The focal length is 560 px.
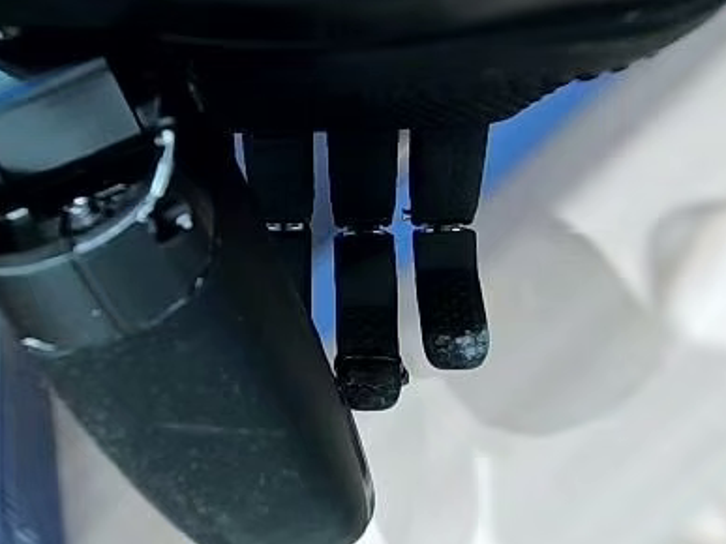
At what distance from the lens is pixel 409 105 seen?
7.5cm

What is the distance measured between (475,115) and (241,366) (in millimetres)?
46

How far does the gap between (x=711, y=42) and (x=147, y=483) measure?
23.7cm

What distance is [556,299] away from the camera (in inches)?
7.78

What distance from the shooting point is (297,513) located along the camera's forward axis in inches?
2.95

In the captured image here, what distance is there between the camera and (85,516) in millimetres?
239

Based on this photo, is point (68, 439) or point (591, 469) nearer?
point (591, 469)

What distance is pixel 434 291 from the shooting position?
13.8 centimetres

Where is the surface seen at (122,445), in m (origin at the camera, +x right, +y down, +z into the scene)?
(-0.027, 0.020, 0.062)

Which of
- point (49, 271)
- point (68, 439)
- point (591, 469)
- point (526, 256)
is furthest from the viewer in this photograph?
point (68, 439)

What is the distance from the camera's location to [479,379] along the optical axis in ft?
0.65

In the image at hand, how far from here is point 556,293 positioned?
198 millimetres

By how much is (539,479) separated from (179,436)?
13.8 cm

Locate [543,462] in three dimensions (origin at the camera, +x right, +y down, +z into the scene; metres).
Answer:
(0.052, 0.056, 0.175)

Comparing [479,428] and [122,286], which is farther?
[479,428]

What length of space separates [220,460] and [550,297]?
0.15 metres

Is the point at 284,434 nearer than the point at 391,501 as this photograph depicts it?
Yes

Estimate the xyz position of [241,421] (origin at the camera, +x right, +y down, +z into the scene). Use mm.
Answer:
(-14, 17, 64)

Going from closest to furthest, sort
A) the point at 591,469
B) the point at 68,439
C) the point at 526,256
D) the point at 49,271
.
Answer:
the point at 49,271 < the point at 591,469 < the point at 526,256 < the point at 68,439

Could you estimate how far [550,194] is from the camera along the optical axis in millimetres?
218

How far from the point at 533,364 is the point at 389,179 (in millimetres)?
88

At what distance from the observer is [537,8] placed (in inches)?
2.09

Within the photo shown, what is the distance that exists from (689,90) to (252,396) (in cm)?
20.9
